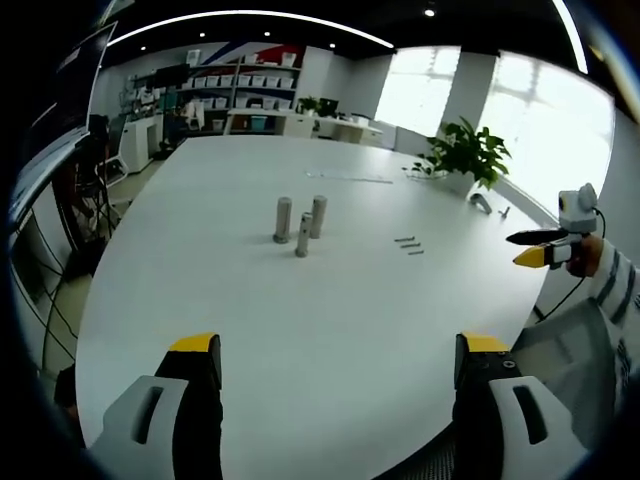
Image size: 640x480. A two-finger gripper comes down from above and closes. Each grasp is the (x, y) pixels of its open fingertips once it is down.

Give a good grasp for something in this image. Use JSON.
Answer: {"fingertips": [[268, 218], [297, 221]]}

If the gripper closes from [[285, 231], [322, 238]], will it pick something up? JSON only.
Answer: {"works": true}

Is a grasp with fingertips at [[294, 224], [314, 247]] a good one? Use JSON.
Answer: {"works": true}

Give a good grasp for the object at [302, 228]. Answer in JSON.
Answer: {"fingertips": [[291, 233], [316, 237]]}

